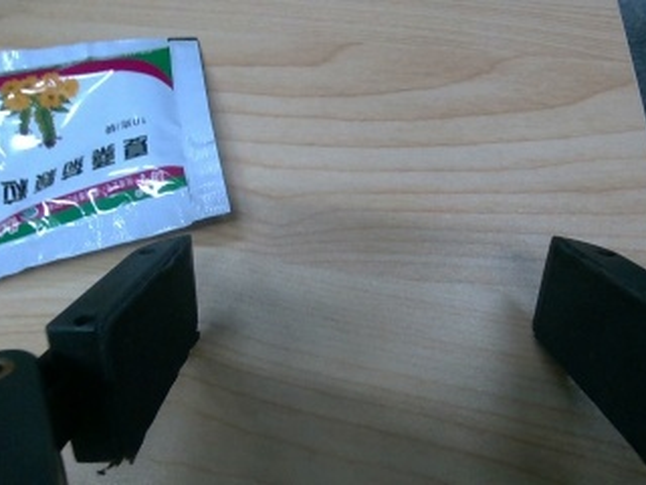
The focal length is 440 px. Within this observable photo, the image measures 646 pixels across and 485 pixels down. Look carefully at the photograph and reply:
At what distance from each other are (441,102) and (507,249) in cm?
5.3

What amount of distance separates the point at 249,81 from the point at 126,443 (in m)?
0.115

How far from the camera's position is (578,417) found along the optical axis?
93 mm

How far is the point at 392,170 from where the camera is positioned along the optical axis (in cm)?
12.5

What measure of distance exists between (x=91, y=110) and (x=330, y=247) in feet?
0.272

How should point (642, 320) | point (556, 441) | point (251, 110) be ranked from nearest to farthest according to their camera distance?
1. point (642, 320)
2. point (556, 441)
3. point (251, 110)

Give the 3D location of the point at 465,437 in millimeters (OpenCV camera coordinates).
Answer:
(30, 41, 92)

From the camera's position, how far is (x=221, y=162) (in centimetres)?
12.8

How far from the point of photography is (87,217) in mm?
115

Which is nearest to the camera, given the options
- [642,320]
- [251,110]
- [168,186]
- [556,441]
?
[642,320]

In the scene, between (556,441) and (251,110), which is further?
(251,110)

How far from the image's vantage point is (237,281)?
11.1 cm

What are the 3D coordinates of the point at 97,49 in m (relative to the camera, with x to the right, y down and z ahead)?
(-0.075, -0.065, 0.146)

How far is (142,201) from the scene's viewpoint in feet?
0.380

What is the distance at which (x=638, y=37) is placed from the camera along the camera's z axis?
1.109m

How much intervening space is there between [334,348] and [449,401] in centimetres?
2.8

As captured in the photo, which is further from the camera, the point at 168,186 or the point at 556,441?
the point at 168,186

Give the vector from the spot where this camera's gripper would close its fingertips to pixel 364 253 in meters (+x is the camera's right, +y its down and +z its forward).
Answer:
(0.002, -0.004, 0.001)

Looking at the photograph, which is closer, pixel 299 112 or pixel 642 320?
pixel 642 320

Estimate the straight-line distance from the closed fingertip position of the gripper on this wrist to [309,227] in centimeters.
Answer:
1.7

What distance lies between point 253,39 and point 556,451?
0.151 m

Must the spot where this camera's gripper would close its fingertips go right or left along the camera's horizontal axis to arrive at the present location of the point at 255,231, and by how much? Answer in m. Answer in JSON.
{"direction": "left", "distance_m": 0.027}

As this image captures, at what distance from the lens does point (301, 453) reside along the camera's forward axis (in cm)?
9.2

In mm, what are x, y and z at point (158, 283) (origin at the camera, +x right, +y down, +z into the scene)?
(-28, 7, 75)

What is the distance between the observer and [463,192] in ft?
0.397

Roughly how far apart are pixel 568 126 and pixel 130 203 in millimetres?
128

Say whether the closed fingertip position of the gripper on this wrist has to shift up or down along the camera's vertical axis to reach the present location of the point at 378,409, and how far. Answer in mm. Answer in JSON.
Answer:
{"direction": "down", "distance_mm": 30}
